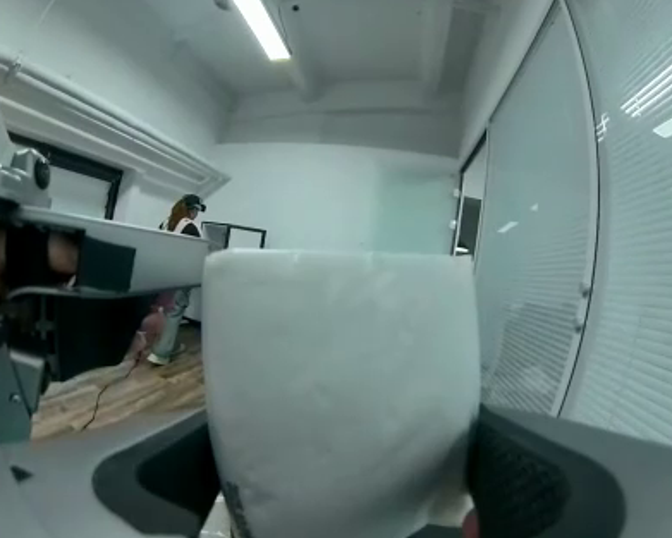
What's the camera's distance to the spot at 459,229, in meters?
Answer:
2.54
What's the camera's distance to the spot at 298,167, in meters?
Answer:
3.07
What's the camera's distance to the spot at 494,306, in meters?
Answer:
1.20
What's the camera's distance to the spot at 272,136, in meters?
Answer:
3.18
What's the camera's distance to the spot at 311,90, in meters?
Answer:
2.96
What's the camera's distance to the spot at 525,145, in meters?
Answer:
1.03
